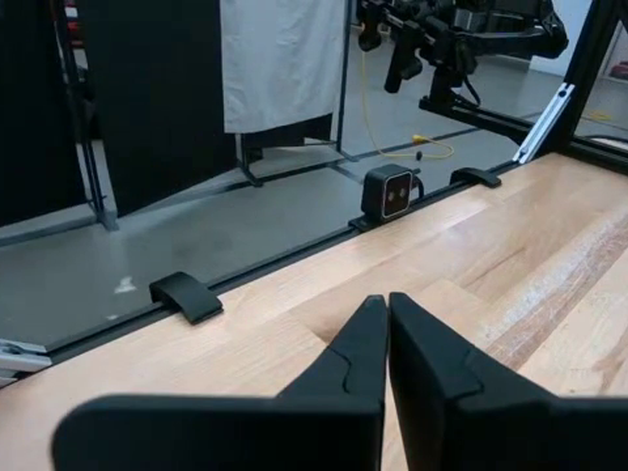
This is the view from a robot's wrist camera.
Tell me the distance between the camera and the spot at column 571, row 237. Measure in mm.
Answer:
429
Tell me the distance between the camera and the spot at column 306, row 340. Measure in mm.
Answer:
280
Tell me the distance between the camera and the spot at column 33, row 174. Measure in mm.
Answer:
1207
